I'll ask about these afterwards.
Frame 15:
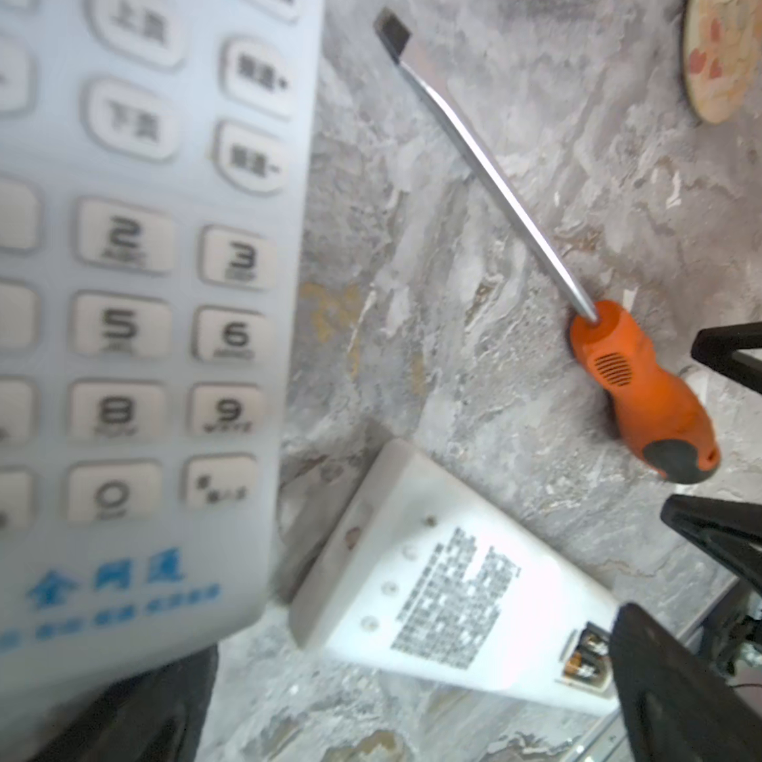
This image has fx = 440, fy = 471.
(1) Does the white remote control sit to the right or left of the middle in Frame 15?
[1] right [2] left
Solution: 2
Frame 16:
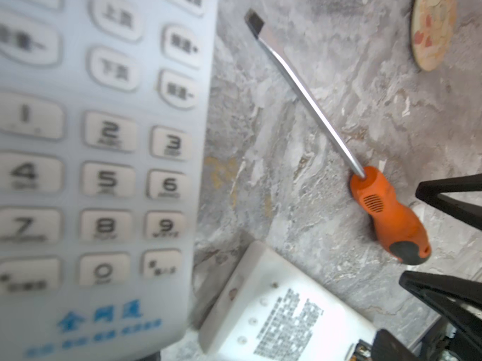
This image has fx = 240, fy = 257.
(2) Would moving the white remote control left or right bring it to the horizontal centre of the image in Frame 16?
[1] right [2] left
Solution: 1
